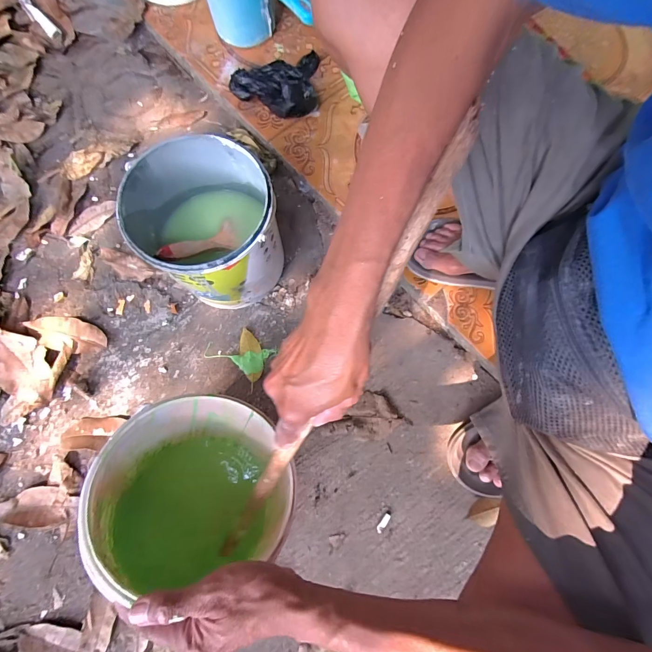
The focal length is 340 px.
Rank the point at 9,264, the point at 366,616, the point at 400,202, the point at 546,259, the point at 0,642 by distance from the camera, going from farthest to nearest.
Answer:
the point at 9,264, the point at 0,642, the point at 546,259, the point at 366,616, the point at 400,202

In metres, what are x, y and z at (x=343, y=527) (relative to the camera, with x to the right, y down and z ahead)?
(0.026, 0.292, 0.499)

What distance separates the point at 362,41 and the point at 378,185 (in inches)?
6.42

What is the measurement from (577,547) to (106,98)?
0.987 metres

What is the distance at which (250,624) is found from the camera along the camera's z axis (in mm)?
252

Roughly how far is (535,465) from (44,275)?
0.759 meters

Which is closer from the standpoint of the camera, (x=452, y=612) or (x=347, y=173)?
(x=452, y=612)

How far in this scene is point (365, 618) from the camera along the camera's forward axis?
0.244m

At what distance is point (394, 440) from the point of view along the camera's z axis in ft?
1.736

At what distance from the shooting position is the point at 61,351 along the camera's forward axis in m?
0.537

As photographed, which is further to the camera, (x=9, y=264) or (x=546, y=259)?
(x=9, y=264)

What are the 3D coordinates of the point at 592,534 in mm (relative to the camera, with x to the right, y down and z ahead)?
(207, 162, 268)

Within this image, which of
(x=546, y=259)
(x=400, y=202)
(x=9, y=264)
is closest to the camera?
(x=400, y=202)

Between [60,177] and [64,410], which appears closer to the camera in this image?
[64,410]

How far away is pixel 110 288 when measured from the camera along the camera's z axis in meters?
0.584

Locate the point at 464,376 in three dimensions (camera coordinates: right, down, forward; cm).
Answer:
(22.1, 8.2, 55.1)

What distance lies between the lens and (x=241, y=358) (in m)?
0.548

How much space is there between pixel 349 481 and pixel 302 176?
1.677 feet

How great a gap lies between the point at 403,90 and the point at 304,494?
497mm

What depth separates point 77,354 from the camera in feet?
1.798

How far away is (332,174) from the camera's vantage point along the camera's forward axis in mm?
603

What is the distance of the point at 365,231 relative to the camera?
214mm

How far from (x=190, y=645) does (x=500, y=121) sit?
47.7cm
